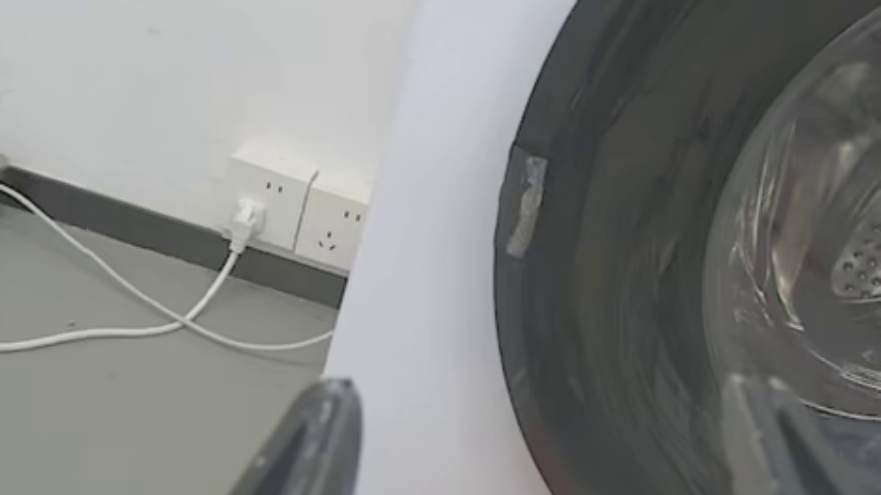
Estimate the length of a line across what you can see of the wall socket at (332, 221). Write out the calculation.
True span ≈ 12.2 cm
Edges: (318, 264), (347, 177)
Span in pixels = √((347 - 318)² + (264 - 177)²) = 92 px
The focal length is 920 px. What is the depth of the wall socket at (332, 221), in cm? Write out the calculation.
Depth = focal length · true span / span in pixels = 920 · 12.2 / 92 = 122.0 cm
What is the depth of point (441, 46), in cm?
40.3
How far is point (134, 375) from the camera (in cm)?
99.5
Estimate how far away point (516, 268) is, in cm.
42.3
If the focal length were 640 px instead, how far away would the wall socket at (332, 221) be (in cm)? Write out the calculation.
Depth = focal length · true span / span in pixels = 640 · 12.2 / 92 = 84.9 cm
